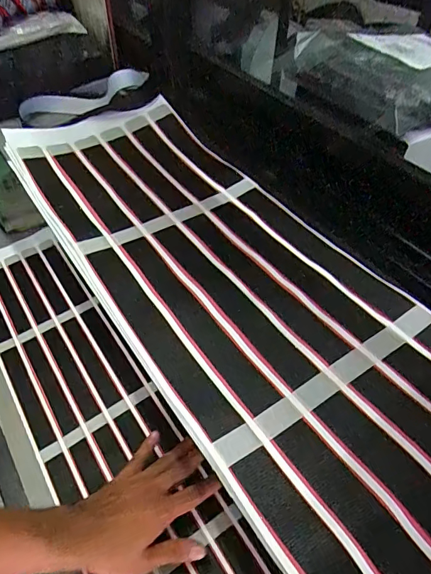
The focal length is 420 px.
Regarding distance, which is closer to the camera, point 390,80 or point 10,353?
point 390,80

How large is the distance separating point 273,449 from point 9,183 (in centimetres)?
81.8

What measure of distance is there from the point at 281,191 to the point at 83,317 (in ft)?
1.486

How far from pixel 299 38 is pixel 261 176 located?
146 millimetres

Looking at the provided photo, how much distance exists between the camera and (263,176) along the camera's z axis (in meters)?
0.473

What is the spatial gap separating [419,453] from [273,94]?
39.5cm

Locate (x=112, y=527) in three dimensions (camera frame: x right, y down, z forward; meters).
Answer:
(-0.105, 0.246, 0.432)

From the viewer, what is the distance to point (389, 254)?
39.7cm

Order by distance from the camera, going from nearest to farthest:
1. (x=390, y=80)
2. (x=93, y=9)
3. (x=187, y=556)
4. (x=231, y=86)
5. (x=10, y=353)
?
(x=390, y=80), (x=187, y=556), (x=231, y=86), (x=93, y=9), (x=10, y=353)

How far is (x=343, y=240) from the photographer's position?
42.3cm

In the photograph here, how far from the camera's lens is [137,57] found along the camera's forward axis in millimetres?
638

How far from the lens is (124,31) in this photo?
60.7 cm

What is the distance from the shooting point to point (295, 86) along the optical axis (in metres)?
0.465

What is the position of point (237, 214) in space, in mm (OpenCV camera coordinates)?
(23, -77, 448)

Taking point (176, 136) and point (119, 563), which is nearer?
point (119, 563)

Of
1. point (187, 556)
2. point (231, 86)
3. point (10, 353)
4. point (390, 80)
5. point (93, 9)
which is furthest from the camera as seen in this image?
point (10, 353)

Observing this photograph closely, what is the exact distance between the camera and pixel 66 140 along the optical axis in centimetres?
53.1

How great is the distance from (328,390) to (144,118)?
1.405ft

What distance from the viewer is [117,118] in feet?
1.856

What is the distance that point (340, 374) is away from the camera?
310mm

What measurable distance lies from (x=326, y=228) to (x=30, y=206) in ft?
2.201

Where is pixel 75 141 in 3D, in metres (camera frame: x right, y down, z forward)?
(-0.179, -0.185, 0.537)

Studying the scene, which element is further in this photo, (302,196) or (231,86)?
(231,86)
